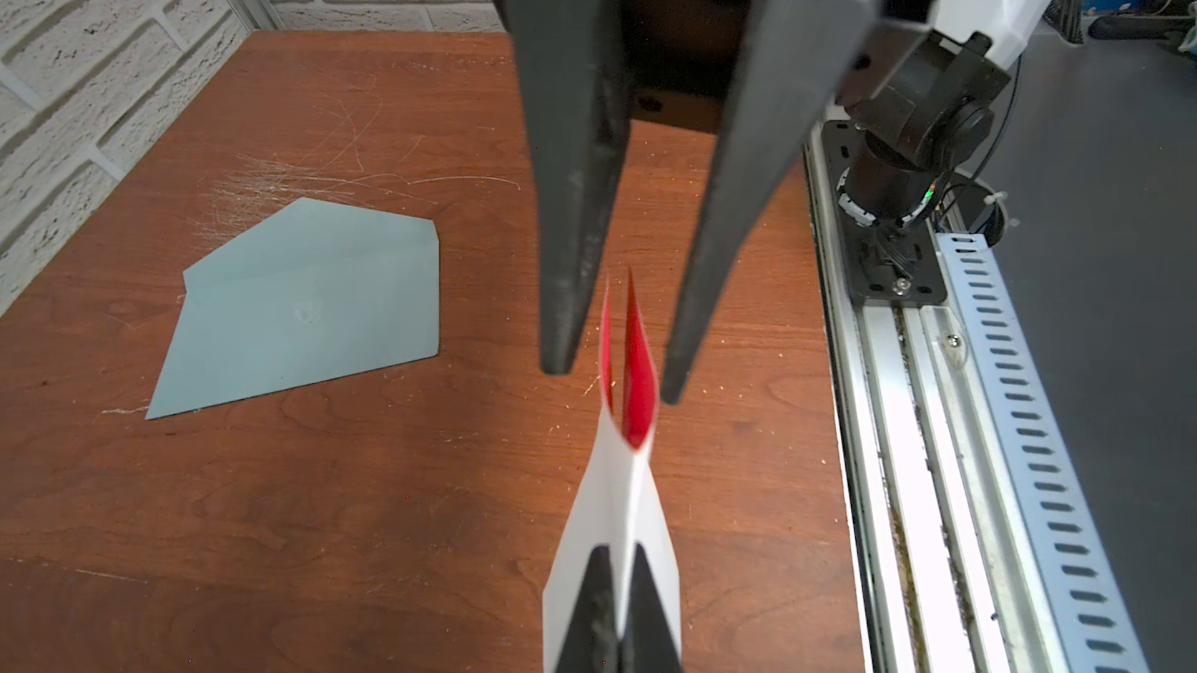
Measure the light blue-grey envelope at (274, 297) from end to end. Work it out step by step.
Physical size ≈ 22.0 cm
Opposite edges: (179, 319), (438, 261)
Size in the image = √((438 - 179)² + (319 - 261)²) = 265 px
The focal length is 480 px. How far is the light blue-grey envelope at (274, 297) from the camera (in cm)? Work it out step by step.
Distance from the camera = focal length × physical size / size in the image = 480 × 22.0 / 265 = 39.8 cm
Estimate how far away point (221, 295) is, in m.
0.42
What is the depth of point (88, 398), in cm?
37.8
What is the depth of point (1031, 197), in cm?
43.0
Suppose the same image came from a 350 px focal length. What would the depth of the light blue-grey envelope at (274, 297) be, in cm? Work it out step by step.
Distance from the camera = focal length × physical size / size in the image = 350 × 22.0 / 265 = 29.1 cm
